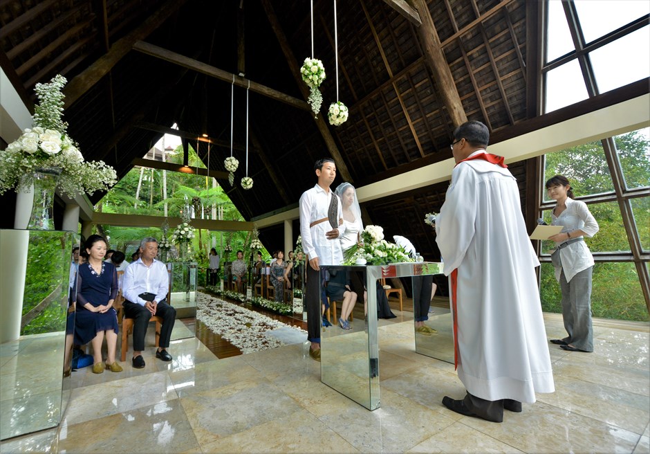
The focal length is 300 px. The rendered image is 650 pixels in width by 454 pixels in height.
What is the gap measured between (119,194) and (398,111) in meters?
17.6

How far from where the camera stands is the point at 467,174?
1824mm

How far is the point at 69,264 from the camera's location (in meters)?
2.01

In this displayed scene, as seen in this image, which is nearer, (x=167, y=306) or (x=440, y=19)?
(x=167, y=306)

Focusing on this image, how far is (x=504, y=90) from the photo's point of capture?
17.5ft

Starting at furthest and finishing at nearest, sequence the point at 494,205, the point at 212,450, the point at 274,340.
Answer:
the point at 274,340, the point at 494,205, the point at 212,450

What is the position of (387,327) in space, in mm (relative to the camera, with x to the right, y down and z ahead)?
(899, 1446, 4352)

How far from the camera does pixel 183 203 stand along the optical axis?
55.9 feet

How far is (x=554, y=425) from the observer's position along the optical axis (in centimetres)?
166

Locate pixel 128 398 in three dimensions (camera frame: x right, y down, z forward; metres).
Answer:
(-1.40, 1.22, 2.15)

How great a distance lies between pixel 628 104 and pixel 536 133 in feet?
3.69

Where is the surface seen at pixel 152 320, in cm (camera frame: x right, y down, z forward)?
(-199, 108, 349)

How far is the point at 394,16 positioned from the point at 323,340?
20.5 feet

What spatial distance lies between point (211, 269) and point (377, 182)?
756 centimetres

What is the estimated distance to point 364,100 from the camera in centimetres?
722

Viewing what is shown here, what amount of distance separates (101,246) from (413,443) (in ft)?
9.87

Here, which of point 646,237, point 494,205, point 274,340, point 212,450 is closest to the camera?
point 212,450

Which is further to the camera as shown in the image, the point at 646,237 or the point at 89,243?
the point at 646,237

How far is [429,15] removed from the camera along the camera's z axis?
17.5 ft

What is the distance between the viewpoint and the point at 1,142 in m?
4.42

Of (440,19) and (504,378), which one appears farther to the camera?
(440,19)

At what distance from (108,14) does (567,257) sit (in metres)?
7.15

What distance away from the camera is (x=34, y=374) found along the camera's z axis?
1.75m
